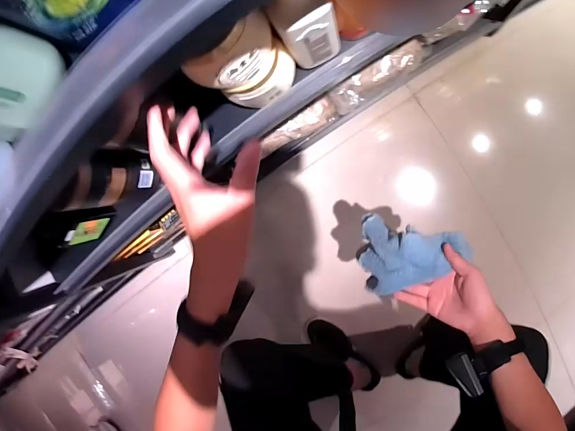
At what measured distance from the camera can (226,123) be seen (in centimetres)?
50.2

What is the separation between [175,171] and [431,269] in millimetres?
371

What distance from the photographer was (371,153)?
184.0 cm

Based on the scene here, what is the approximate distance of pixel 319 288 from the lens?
1.01 m

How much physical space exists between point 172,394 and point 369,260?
1.247 feet

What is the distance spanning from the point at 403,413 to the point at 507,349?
0.67 meters

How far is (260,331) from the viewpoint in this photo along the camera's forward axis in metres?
1.05

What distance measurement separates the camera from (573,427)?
77.9 centimetres

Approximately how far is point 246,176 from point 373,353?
872 mm

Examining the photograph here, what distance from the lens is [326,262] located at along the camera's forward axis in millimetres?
990

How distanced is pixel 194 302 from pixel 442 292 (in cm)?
35.4

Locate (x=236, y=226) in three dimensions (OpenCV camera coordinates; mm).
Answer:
(-45, 9, 313)

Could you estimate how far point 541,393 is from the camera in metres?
0.33

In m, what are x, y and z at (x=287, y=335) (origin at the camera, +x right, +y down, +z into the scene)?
(-0.005, 0.366, 1.043)

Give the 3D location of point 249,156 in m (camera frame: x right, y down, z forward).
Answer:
(-0.033, -0.051, 0.308)

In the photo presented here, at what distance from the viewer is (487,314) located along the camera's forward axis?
421 millimetres

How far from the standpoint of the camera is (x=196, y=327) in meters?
0.33
